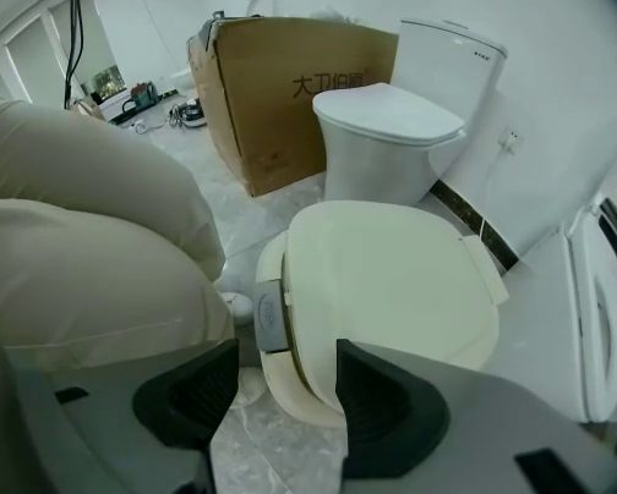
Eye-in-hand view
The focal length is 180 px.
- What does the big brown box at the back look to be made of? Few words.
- Corrugated cardboard
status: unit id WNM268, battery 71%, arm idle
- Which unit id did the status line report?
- WNM268
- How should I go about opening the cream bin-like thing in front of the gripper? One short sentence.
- Release the grey latch at its left edge first, then lift the lid gently.
- If I'm looking through this camera, how far away is the grey latch at (x=269, y=313)?
- Approx. 0.151 m.
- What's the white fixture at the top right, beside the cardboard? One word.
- Toilet
